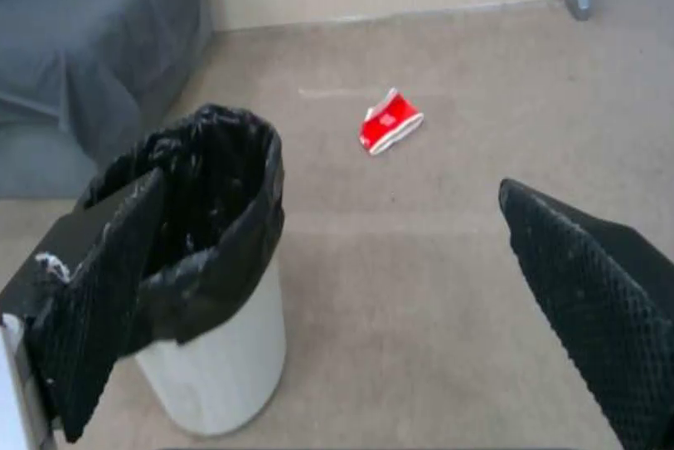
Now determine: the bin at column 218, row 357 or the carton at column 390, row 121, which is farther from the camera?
The carton.

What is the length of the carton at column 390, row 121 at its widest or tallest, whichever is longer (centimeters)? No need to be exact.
15 centimeters.

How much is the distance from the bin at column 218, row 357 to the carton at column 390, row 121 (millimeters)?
615 millimeters.

